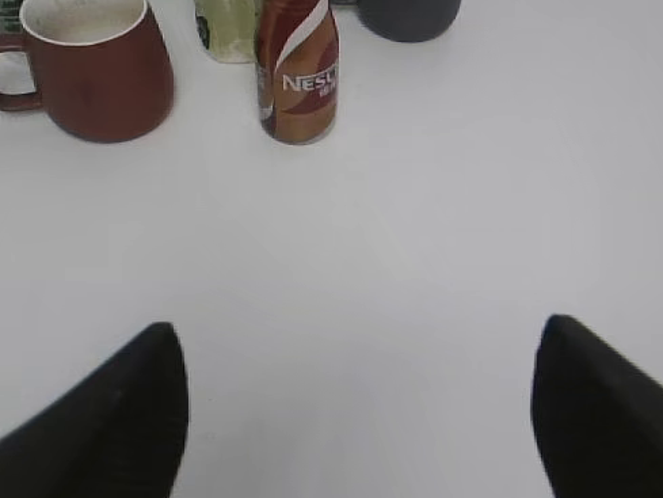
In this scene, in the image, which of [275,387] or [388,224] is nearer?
[275,387]

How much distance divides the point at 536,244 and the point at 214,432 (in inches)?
8.89

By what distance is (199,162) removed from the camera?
18.00 inches

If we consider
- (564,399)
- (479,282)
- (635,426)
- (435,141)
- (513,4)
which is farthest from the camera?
(513,4)

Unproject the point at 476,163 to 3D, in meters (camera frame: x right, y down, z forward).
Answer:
(0.102, -0.060, 0.461)

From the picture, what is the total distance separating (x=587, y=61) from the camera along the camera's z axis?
1.745 feet

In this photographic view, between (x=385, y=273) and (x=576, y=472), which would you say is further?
(x=385, y=273)

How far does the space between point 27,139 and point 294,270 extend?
0.693 feet

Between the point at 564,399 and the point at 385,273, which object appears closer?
the point at 564,399

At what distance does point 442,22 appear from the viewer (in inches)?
20.90

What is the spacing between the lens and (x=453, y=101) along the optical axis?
1.641 ft

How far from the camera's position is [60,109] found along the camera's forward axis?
441 mm

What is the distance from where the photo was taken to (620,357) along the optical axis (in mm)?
101

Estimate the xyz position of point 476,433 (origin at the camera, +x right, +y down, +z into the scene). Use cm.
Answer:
(7.7, 9.7, 35.0)

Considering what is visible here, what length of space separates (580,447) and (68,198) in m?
0.40

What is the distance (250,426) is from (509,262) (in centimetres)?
18.5

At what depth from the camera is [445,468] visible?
0.34 metres

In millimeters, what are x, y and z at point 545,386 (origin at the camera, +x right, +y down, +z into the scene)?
(37, 24, 113)

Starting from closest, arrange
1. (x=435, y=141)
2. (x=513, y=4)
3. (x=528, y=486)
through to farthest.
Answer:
(x=528, y=486) < (x=435, y=141) < (x=513, y=4)

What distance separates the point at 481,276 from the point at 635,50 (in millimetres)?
277

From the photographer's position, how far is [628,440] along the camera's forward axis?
8.5cm

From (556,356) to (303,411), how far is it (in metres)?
0.26

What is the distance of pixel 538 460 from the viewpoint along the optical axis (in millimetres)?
342
